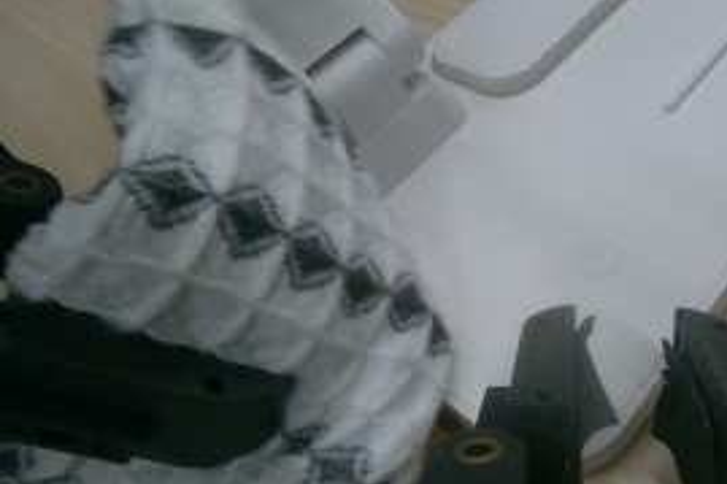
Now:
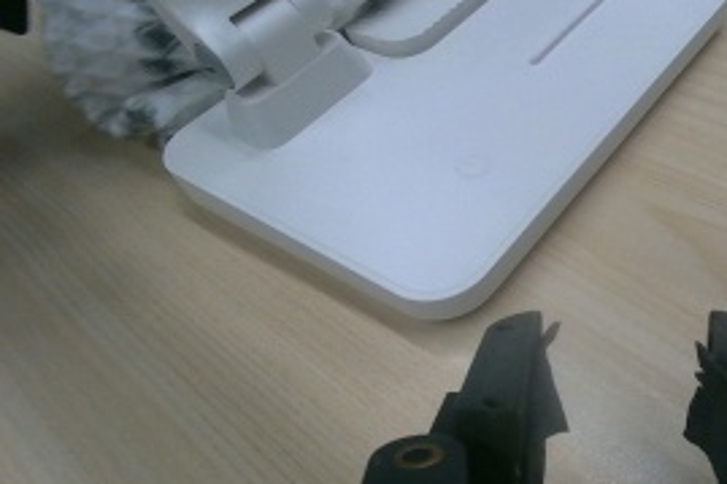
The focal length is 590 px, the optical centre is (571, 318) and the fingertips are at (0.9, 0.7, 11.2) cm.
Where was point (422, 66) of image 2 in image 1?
[530, 110]
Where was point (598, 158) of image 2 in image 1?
out of view
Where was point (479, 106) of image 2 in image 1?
[603, 170]
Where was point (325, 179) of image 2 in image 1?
[416, 267]
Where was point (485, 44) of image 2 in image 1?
[606, 81]
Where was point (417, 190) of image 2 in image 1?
[530, 290]
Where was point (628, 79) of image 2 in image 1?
out of view
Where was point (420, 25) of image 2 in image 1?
[528, 55]
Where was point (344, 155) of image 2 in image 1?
[438, 233]
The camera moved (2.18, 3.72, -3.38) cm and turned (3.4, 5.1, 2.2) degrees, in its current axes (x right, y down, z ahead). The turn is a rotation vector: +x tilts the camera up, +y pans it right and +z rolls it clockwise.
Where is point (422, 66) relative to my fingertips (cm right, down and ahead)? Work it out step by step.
Same point in image 1: (530, 110)
Lens distortion: small
Corrected for the turn = (530, 110) rotated by (-3.4, -5.1, -2.2) degrees = (471, 149)
Disparity in y = 149 - 66 = 83 px
Pixels from centre = 149 - 318 = -169 px
Depth = (focal length * move down - pixels from centre * move ahead) / disparity = (590 * 3.72 - (-169) * (-3.38)) / 83 = (2194.8 - 571.22) / 83 = 1623.58 / 83 = 19.6 cm
Right of the camera = (x - centre x) * depth / focal length = (422 - 571) * 19.6 / 590 = -4.9 cm
Down from the camera = (y - centre y) * depth / focal length = (66 - 318) * 19.6 / 590 = -8.4 cm
Offset = (right, down, depth) - fingertips = (-4.9, -8.4, 19.6) - (0.9, 0.7, 11.2) = (-5.8, -9.1, 8.4) cm
Would the fingertips close on that exact spot? no
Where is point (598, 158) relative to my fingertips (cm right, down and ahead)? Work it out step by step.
Same point in image 1: out of view, so can't triangulate
Depth by eye ~ 16.8 cm
Right of the camera = (x - centre x) * depth / focal length = (598 - 571) * 16.8 / 590 = 0.8 cm
Down from the camera = (y - centre y) * depth / focal length = (158 - 318) * 16.8 / 590 = -4.6 cm
Offset = (right, down, depth) - fingertips = (0.8, -4.6, 16.8) - (0.9, 0.7, 11.2) = (-0.1, -5.3, 5.6) cm
Would the fingertips close on that exact spot? no
